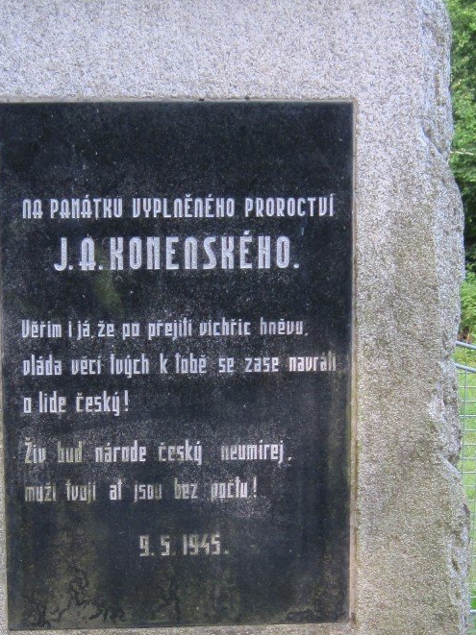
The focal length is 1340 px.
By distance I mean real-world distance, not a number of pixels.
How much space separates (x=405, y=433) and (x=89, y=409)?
1.99 feet

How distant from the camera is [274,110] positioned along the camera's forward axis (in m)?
2.59

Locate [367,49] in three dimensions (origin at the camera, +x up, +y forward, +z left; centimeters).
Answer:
(50, 260, -24)

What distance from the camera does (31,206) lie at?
2536mm

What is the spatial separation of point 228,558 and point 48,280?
2.08ft

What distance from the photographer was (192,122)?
2577mm

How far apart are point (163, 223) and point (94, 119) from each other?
23cm

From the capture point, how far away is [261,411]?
258 centimetres

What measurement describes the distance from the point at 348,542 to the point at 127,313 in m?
0.61

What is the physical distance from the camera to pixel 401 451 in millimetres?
2584

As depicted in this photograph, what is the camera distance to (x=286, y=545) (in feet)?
8.46

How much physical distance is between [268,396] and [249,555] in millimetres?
313

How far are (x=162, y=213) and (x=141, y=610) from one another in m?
0.76

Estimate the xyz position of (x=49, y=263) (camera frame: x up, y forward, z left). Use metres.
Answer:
(0.10, 2.53, 0.35)

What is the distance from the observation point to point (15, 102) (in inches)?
99.7

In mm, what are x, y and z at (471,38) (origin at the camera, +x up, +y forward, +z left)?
(4176, 21001, -3532)

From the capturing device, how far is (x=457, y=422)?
8.65ft

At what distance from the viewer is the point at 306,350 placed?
2.58 m
